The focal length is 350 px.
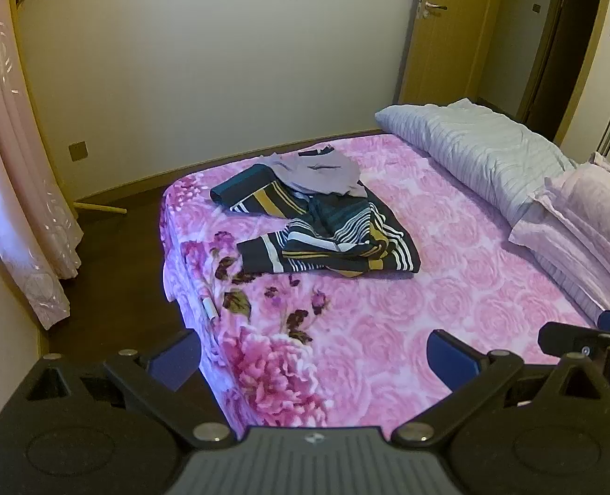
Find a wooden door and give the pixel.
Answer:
[446, 20]

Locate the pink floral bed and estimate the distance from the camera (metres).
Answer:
(418, 324), 0.638 metres

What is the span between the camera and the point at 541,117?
9.744 feet

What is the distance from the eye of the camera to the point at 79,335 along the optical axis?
1.044 meters

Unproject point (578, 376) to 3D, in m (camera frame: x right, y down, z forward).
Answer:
(0.076, 0.036, 0.069)

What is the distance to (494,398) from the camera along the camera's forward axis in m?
0.070

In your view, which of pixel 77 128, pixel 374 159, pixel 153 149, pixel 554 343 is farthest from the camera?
pixel 153 149

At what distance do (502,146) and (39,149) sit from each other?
1.646m

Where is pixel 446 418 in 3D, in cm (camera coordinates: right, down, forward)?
(3.0, 3.6, 6.3)

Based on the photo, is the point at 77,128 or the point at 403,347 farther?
the point at 77,128

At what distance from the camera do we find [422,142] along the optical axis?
108.3cm

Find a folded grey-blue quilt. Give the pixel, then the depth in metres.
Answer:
[478, 147], 0.951 metres

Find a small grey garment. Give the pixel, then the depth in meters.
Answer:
[315,171], 0.880 meters

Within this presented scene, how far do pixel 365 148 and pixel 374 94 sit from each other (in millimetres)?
1319

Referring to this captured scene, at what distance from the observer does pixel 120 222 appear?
58.75 inches

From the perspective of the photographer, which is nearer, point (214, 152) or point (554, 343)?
point (554, 343)

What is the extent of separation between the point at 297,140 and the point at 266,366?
1.740 meters

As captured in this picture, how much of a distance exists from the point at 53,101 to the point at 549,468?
5.772 ft

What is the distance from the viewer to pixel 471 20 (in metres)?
2.013

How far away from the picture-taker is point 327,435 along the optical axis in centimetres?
6.0

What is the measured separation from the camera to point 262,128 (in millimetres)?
1881
